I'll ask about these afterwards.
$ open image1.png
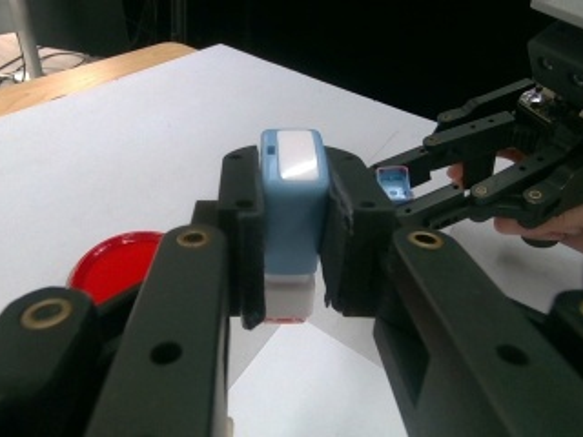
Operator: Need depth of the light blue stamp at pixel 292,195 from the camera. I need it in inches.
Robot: 3.9
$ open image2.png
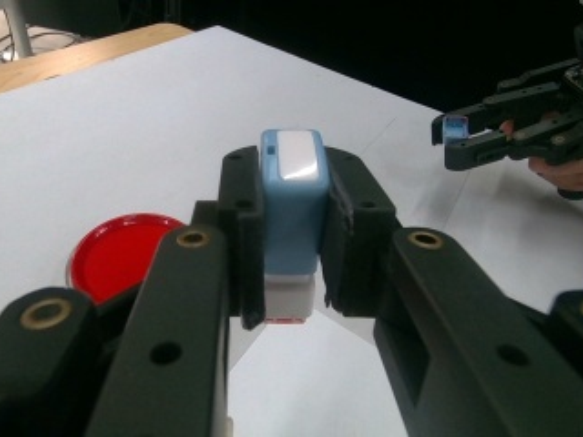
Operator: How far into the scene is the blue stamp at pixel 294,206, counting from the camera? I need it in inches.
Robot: 3.9
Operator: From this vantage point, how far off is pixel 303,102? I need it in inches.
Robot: 17.2
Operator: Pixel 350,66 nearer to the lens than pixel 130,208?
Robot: No.
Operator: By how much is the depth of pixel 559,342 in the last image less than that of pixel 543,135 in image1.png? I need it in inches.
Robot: 6.0
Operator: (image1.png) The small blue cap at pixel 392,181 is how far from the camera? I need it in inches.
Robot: 8.9
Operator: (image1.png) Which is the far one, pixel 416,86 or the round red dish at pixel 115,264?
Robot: pixel 416,86
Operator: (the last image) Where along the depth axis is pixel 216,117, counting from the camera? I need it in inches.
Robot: 14.9
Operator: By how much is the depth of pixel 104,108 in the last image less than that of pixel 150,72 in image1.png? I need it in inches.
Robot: 4.5
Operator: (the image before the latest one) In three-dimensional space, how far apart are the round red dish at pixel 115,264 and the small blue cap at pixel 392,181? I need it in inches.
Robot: 6.6
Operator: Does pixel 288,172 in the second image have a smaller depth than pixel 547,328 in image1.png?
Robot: No.
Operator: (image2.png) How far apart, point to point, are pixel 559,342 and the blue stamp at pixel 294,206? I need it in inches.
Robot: 2.3
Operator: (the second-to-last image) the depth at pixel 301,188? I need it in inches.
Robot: 3.9
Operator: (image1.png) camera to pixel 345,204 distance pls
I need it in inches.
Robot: 3.5
